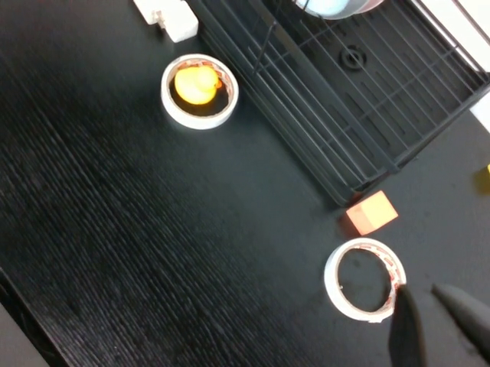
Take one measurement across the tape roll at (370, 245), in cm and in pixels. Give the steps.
True span: about 9.6 cm
Edge pixels: (347, 316), (379, 242)
Span in the image = sqrt((379 - 347)^2 + (316 - 242)^2) = 81 px
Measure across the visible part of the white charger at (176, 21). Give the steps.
True span: about 6.5 cm
Edge pixels: (146, 21), (197, 21)
Span in the image = 197 - 146 = 51 px
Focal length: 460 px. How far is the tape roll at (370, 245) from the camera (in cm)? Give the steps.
Depth = focal length * true span / span in the image = 460 * 9.6 / 81 = 54.5 cm
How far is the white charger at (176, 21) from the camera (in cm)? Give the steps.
Depth = focal length * true span / span in the image = 460 * 6.5 / 51 = 58.6 cm
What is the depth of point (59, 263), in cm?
48.5
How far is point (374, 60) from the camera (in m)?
0.642
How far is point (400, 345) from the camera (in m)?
0.111
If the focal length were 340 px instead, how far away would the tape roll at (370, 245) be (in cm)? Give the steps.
Depth = focal length * true span / span in the image = 340 * 9.6 / 81 = 40.3 cm
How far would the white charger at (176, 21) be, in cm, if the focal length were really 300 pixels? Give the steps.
Depth = focal length * true span / span in the image = 300 * 6.5 / 51 = 38.2 cm
